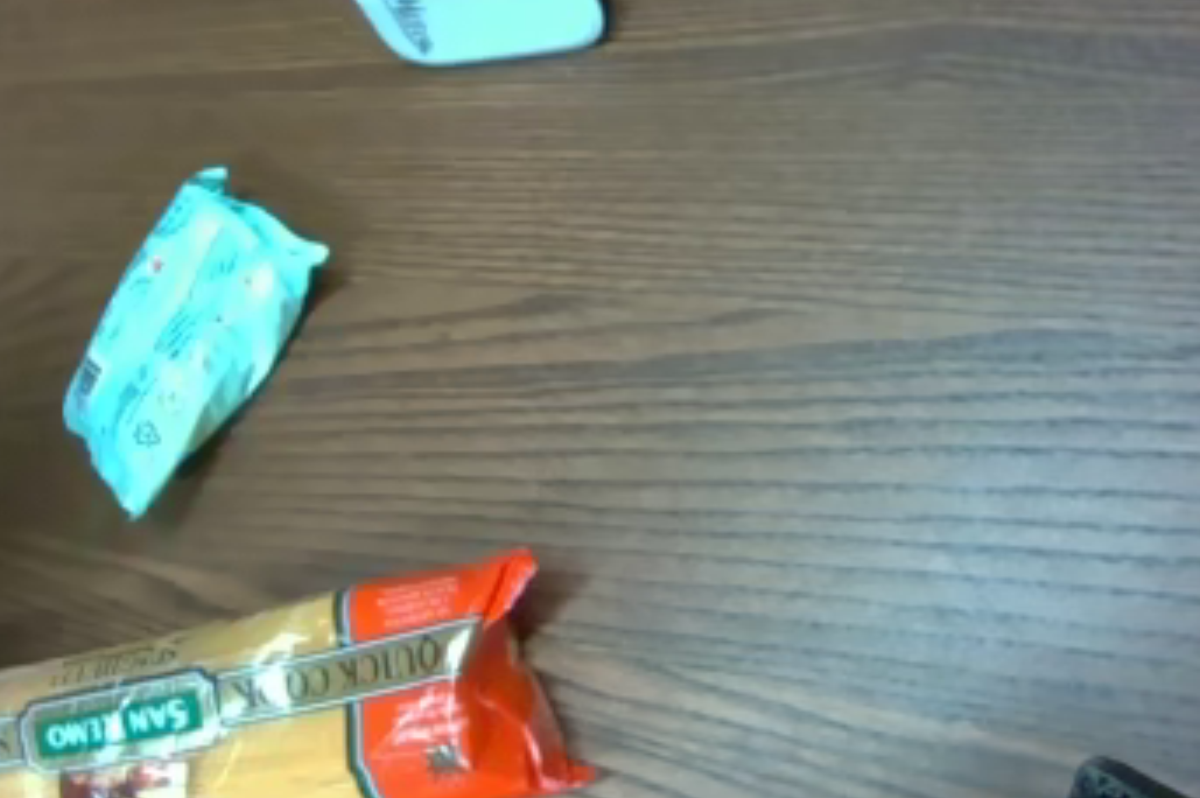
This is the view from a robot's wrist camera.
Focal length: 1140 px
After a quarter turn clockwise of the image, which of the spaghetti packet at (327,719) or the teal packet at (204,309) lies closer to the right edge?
the teal packet
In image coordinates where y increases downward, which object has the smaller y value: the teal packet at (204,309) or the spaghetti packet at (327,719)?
the teal packet
